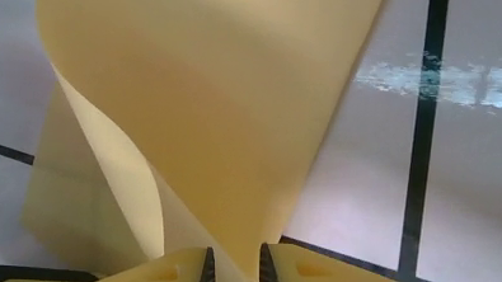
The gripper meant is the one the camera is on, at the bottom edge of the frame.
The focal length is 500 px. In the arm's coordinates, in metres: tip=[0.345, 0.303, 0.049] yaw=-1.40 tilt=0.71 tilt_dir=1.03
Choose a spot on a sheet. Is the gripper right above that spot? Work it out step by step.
Sheet: at (253, 31)
Spot straight below the gripper: (317, 222)
Offset right in the image ≈ -0.015 m
Offset up in the image ≈ 0.047 m
Image right, in the arm's axes = (cos(yaw), sin(yaw)) = (cos(-1.40), sin(-1.40)) = (0.170, -0.985)
Image up, in the arm's axes = (-sin(yaw), cos(yaw)) = (0.985, 0.170)
Move = offset right × image right + offset up × image up = -0.015 × (0.170, -0.985) + 0.047 × (0.985, 0.170) = (0.044, 0.023) m
New position = tip + move = (0.345, 0.303) + (0.044, 0.023) = (0.389, 0.326) m
Length of the move = √(0.044² + 0.023²) = 0.050 m
Lined up (within 0.02 m)? 0.050 ≥ 0.02, so no
